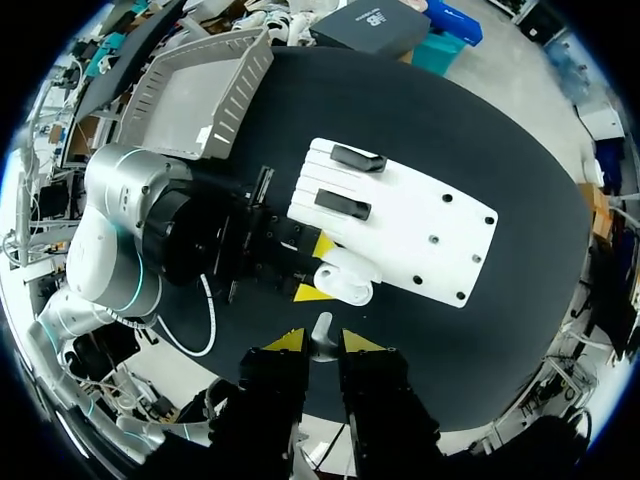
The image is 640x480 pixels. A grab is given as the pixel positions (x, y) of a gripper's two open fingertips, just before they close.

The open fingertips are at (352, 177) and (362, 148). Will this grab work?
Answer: Yes

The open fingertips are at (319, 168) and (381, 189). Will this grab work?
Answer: No

